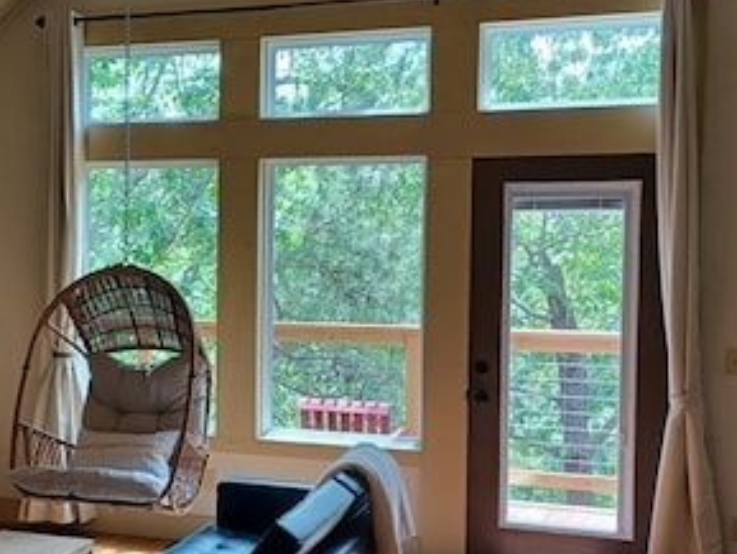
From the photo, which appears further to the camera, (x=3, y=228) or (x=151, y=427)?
(x=3, y=228)

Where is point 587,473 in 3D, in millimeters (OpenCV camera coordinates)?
(1019, 932, 5415)

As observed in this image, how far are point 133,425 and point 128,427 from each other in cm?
3

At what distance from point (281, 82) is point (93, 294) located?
4.93 ft

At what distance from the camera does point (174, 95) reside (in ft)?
19.1

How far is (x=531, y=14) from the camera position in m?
5.33

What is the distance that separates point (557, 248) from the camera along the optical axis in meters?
5.42

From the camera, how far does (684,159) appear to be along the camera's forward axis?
509 centimetres

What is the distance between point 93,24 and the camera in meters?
5.83

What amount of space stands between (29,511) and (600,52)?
3720 mm

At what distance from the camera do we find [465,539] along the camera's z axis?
5.50 meters

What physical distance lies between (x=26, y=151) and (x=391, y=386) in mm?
2413

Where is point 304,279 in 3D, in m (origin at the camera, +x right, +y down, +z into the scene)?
(-0.34, 0.01, 5.73)

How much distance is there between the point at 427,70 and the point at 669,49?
3.62ft

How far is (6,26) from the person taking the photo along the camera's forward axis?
19.6 feet

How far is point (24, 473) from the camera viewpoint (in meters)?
4.45

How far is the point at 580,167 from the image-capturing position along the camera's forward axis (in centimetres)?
533

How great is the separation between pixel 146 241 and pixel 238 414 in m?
1.08

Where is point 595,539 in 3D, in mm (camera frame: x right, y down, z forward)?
(1049, 1239, 5384)

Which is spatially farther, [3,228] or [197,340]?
[3,228]
